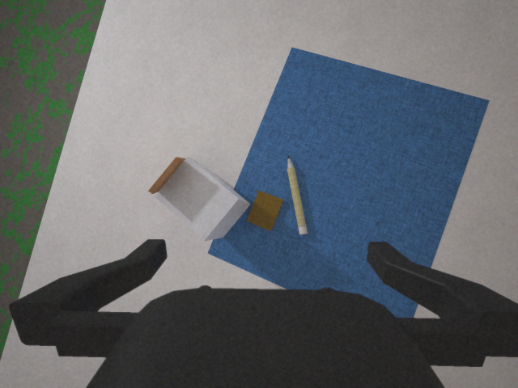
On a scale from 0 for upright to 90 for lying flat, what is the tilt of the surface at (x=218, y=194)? about 90 degrees
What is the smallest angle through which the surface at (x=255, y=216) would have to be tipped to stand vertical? about 90 degrees
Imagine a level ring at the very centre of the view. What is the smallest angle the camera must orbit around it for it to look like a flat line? about 80 degrees
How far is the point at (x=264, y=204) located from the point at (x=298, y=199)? about 60mm
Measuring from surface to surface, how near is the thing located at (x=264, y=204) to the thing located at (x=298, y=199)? about 16mm
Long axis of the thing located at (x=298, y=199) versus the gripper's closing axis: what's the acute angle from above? about 80 degrees
